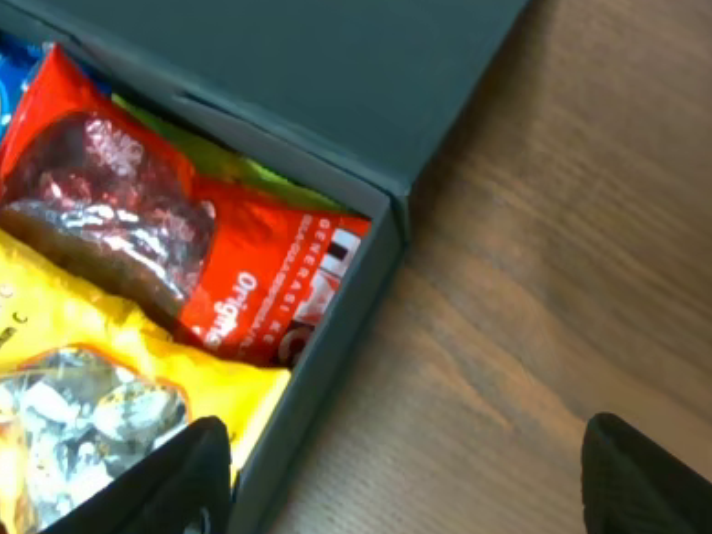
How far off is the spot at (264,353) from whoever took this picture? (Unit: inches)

approximately 8.0 in

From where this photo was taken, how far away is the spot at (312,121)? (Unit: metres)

approximately 0.190 m

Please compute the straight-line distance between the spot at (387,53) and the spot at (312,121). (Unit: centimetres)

approximately 4.4 cm

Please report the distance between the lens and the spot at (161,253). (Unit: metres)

approximately 0.204 m

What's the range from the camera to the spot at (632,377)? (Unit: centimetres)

approximately 23.4 cm

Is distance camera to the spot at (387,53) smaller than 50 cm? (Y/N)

Y

